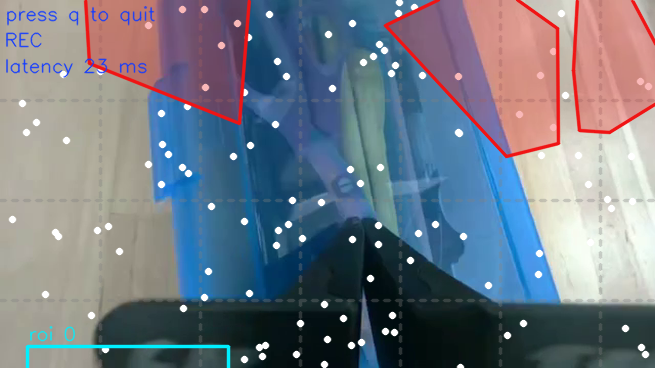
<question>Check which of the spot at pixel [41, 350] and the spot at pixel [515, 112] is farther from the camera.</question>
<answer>The spot at pixel [515, 112]</answer>
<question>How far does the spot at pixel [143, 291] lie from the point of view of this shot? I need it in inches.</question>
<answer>Approximately 4.9 inches</answer>
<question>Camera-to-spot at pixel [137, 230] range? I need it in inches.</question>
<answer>Approximately 5.1 inches</answer>
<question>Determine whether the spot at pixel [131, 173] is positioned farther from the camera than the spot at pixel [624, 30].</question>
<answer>Nope</answer>
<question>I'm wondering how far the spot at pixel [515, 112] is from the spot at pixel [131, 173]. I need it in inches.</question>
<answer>Approximately 9.1 inches</answer>
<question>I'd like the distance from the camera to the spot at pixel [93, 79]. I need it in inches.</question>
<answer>Approximately 5.4 inches</answer>
